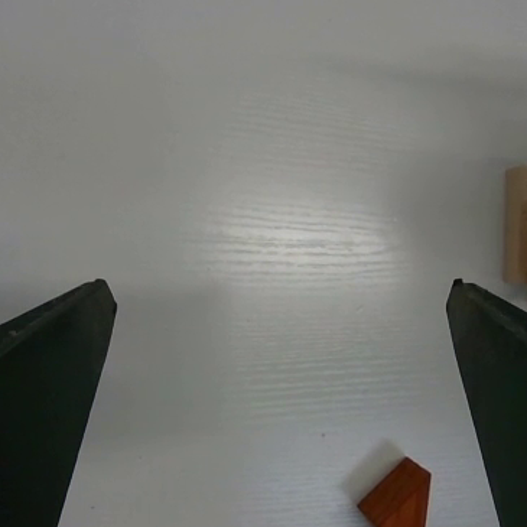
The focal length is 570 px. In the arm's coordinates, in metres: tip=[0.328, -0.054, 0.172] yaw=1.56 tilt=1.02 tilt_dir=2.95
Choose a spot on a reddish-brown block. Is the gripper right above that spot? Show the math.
Reddish-brown block: pixel (394, 507)
Where the gripper would land: (199, 296)
Gap right in the image ≈ 0.105 m
Gap up in the image ≈ -0.115 m
Image right, in the arm's axes = (cos(yaw), sin(yaw)) = (cos(1.56), sin(1.56)) = (0.011, 1.000)
Image up, in the arm's axes = (-sin(yaw), cos(yaw)) = (-1.000, 0.011)
Move = gap right × image right + gap up × image up = 0.105 × (0.011, 1.000) + (-0.115) × (-1.000, 0.011) = (0.116, 0.104) m
New position = tip + move = (0.328, -0.054) + (0.116, 0.104) = (0.444, 0.050) m
Distance to move = √(0.116² + 0.104²) = 0.156 m
Lined up (within 0.02 m)? 0.156 ≥ 0.02, so no
